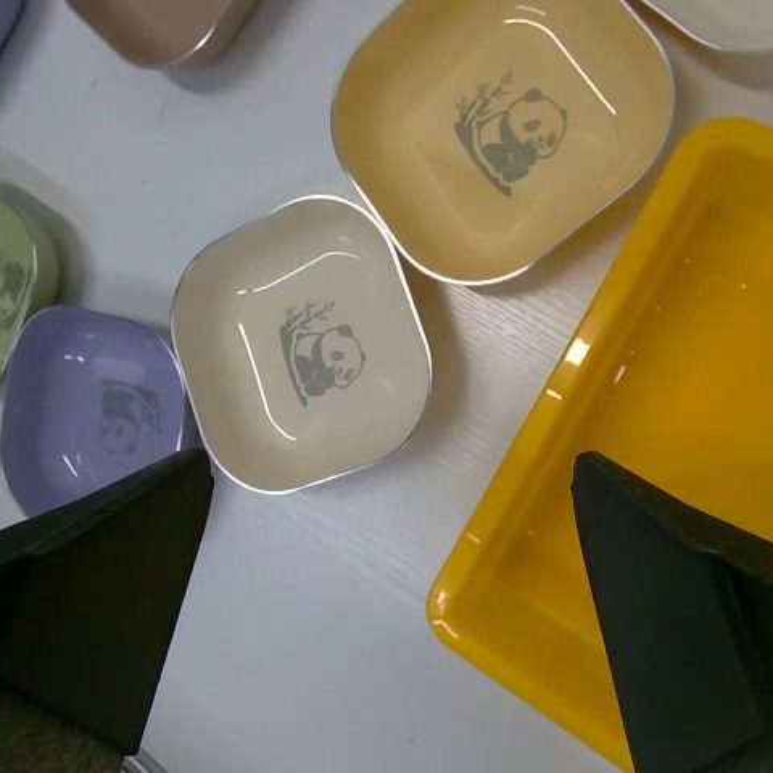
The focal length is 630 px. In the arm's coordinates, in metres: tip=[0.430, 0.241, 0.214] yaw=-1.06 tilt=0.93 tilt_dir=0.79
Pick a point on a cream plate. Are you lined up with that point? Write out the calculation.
Cream plate: pixel (300, 345)
Where the gripper would land, going straight down: (506, 431)
Gap right in the picture: about -0.133 m
Gap up in the picture: about 0.043 m
Picture right, in the arm's axes = (cos(yaw), sin(yaw)) = (cos(-1.06), sin(-1.06)) = (0.489, -0.872)
Picture up, in the arm's axes = (-sin(yaw), cos(yaw)) = (0.872, 0.489)
Move = gap right * picture right + gap up * picture up = -0.133 * (0.489, -0.872) + 0.043 * (0.872, 0.489) = (-0.028, 0.137) m
Target = tip + move = (0.430, 0.241) + (-0.028, 0.137) = (0.402, 0.378) m
Length of the move = sqrt((-0.028)^2 + 0.137^2) = 0.140 m
Lined up (within 0.02 m)? 0.140 >= 0.02, so no
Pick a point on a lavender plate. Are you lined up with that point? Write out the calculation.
Lavender plate: pixel (97, 403)
Where the gripper would land, going straight down: (506, 431)
Gap right in the picture: about -0.291 m
Gap up in the picture: about 0.007 m
Picture right, in the arm's axes = (cos(yaw), sin(yaw)) = (cos(-1.06), sin(-1.06)) = (0.489, -0.872)
Picture up, in the arm's axes = (-sin(yaw), cos(yaw)) = (0.872, 0.489)
Move = gap right * picture right + gap up * picture up = -0.291 * (0.489, -0.872) + 0.007 * (0.872, 0.489) = (-0.136, 0.257) m
Target = tip + move = (0.430, 0.241) + (-0.136, 0.257) = (0.294, 0.498) m
Length of the move = sqrt((-0.136)^2 + 0.257^2) = 0.291 m
Lined up (within 0.02 m)? 0.291 >= 0.02, so no
